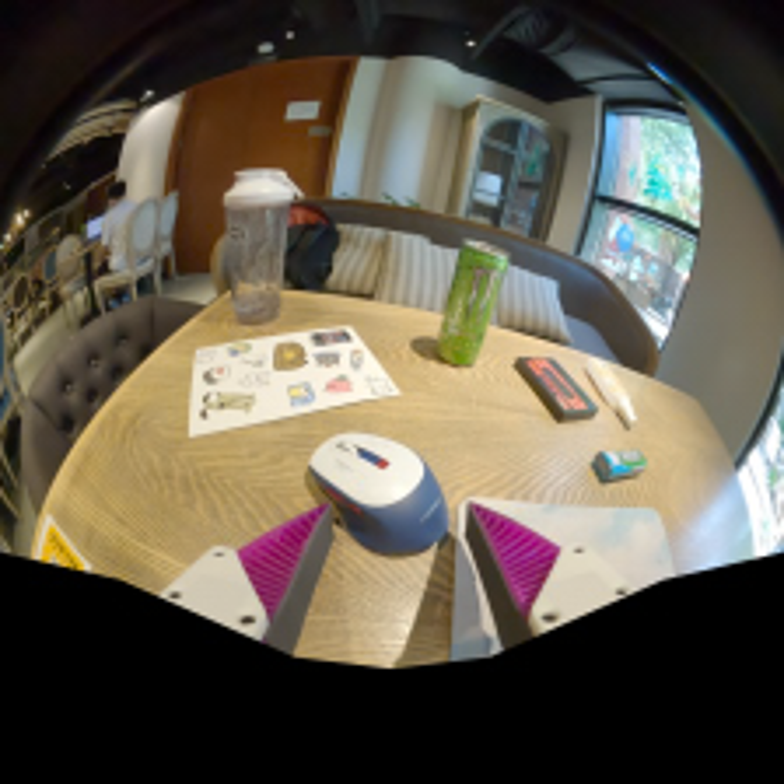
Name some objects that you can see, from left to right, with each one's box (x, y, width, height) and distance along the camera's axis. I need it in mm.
1. white sticker sheet: [189, 326, 210, 112], 310 mm
2. clear plastic bottle: [224, 168, 77, 158], 284 mm
3. black backpack: [284, 203, 56, 87], 1149 mm
4. white and blue computer mouse: [308, 434, 140, 122], 186 mm
5. striped cushion: [326, 224, 62, 74], 1160 mm
6. striped cushion: [374, 231, 84, 81], 1059 mm
7. green beverage can: [438, 242, 70, 126], 306 mm
8. glass door cabinet: [448, 98, 116, 140], 1789 mm
9. striped cushion: [497, 266, 73, 77], 1072 mm
10. black and red box: [514, 357, 84, 63], 359 mm

